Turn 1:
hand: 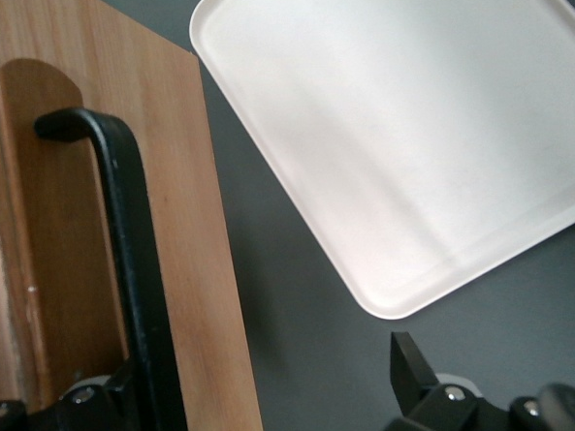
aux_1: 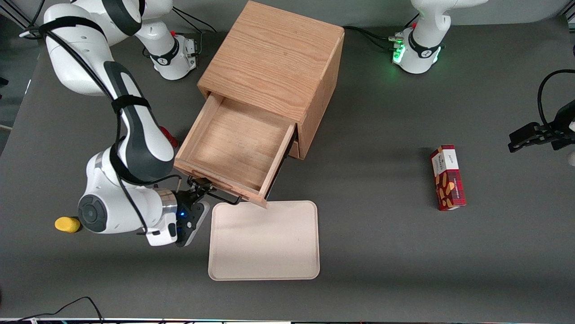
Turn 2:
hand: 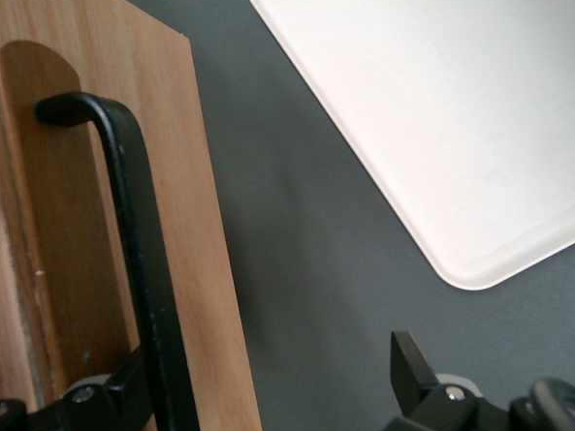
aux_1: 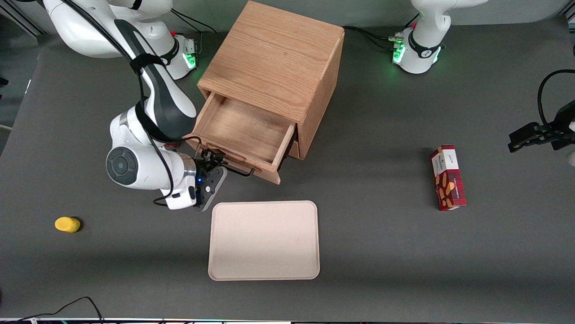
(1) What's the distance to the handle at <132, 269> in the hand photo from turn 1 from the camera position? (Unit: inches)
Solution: 4.8 in.
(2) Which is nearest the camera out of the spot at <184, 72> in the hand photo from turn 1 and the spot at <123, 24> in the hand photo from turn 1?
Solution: The spot at <123, 24> in the hand photo from turn 1.
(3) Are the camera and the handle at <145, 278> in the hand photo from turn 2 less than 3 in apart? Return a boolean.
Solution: False
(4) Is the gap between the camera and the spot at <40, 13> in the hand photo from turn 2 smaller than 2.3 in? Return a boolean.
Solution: False
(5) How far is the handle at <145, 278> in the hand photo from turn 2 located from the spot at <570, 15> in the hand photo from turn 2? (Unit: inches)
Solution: 14.4 in.
